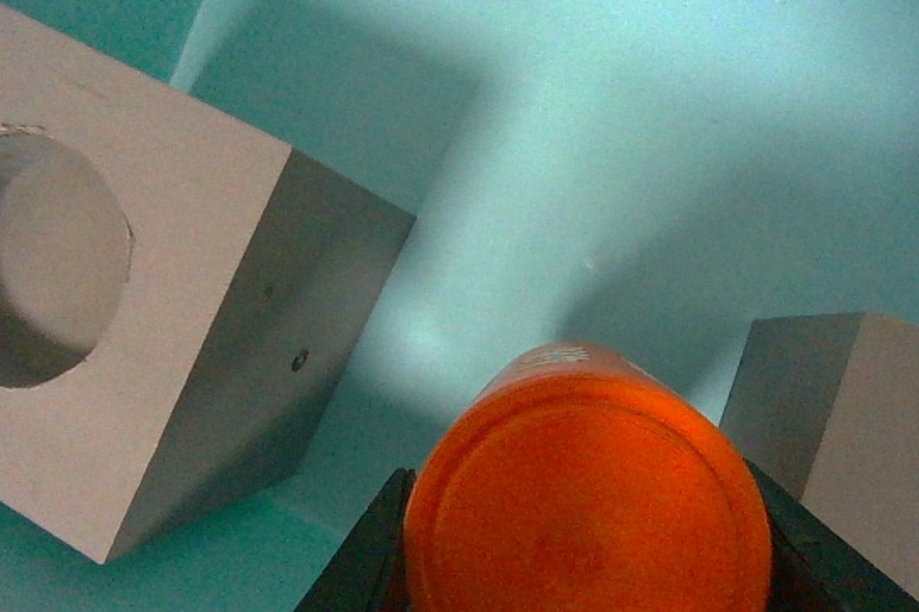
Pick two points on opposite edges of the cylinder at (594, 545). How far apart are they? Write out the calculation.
Real size ≈ 4.4 cm
Edge pixels: (406, 545), (770, 545)
Size in the image = 770 - 406 = 364 px
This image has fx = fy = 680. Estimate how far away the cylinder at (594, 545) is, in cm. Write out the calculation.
Distance from the camera = focal length * real size / size in the image = 680 * 4.4 / 364 = 8.2 cm
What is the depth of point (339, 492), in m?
0.210
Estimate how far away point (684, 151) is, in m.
0.196
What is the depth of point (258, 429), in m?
0.170
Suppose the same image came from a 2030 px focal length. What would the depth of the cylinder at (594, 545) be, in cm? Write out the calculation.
Distance from the camera = focal length * real size / size in the image = 2030 * 4.4 / 364 = 24.5 cm
